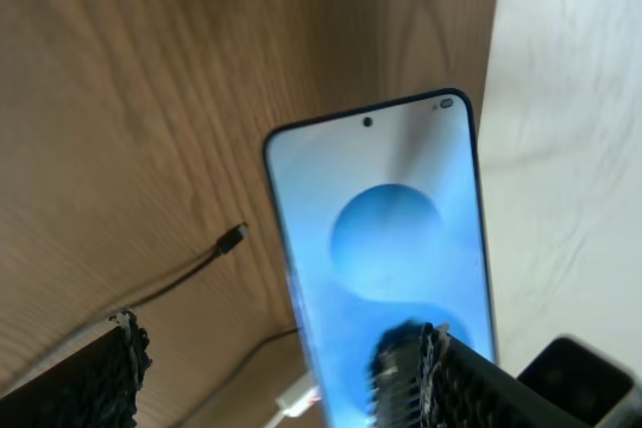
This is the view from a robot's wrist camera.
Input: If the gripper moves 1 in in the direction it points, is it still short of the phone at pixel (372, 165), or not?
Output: Yes.
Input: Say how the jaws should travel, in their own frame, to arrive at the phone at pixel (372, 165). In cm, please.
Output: Right: 3.1 cm, then up: 2.8 cm, then forward: 5.8 cm.
